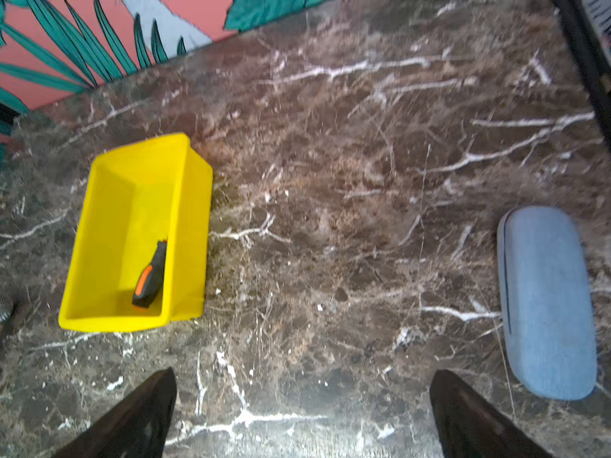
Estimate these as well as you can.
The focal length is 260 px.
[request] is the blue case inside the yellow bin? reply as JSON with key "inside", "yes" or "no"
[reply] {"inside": "no"}
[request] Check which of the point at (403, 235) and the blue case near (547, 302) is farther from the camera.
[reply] The point at (403, 235).
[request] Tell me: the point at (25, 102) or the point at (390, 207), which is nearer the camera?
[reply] The point at (390, 207).
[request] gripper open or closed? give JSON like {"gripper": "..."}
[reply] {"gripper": "open"}
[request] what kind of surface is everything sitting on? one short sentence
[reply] Everything is on a dark brown marble-patterned surface with white veins.
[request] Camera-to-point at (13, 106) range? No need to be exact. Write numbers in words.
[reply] Twenty-five inches.
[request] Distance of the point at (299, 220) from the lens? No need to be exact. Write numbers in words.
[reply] Thirteen inches.
